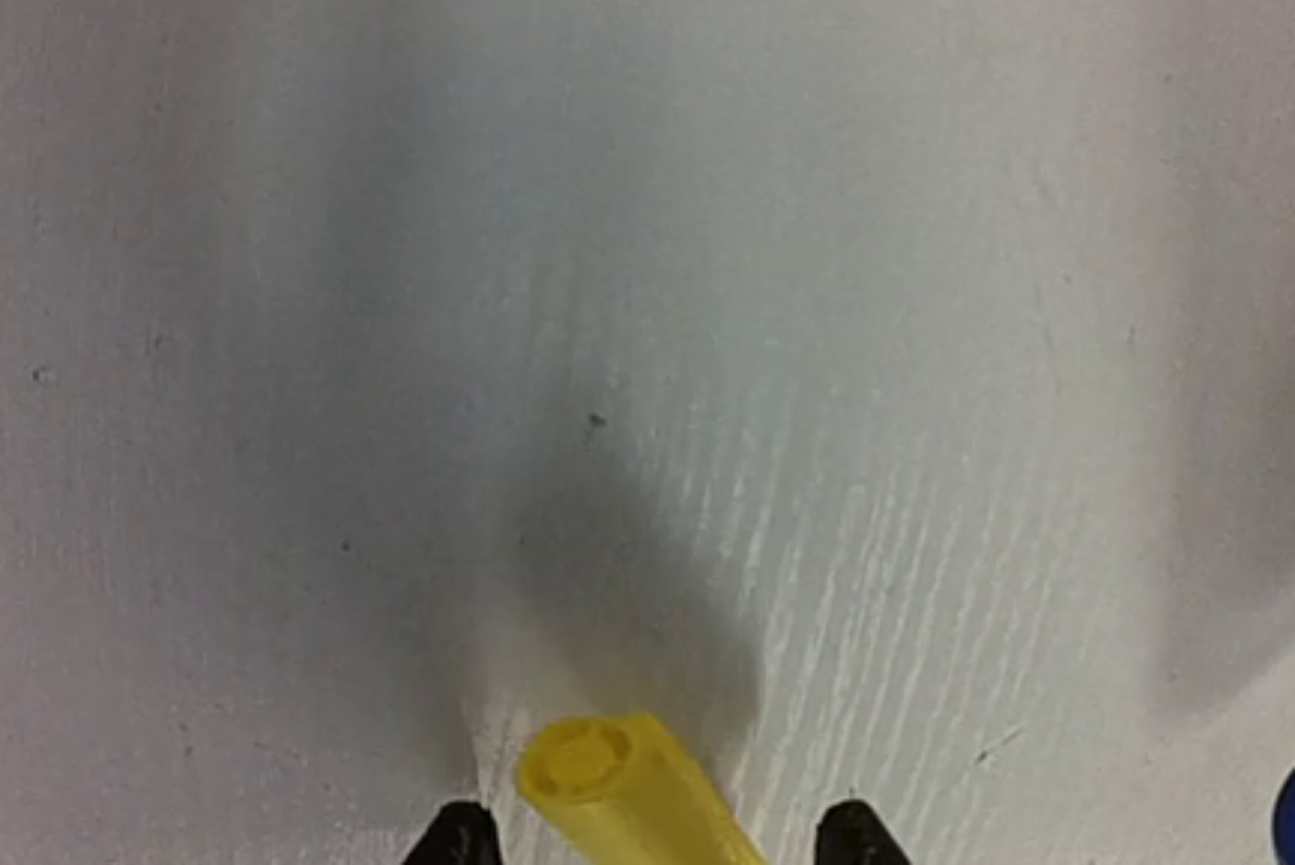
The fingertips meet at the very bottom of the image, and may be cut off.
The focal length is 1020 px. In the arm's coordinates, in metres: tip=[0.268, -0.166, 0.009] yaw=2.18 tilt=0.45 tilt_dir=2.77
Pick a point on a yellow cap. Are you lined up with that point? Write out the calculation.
Yellow cap: at (611, 782)
Where the gripper would land: (670, 837)
Error right in the picture ≈ -0.006 m
Error up in the picture ≈ 0.008 m
Picture right, in the arm's axes = (cos(yaw), sin(yaw)) = (cos(2.18), sin(2.18)) = (-0.572, 0.820)
Picture up, in the arm's axes = (-sin(yaw), cos(yaw)) = (-0.820, -0.572)
Move = error right × picture right + error up × picture up = -0.006 × (-0.572, 0.820) + 0.008 × (-0.820, -0.572) = (-0.003, -0.009) m
New position = tip + move = (0.268, -0.166) + (-0.003, -0.009) = (0.265, -0.175) m
Distance to move = √((-0.003)² + (-0.009)²) = 0.009 m
Lined up (within 0.02 m)? 0.009 < 0.02, so yes
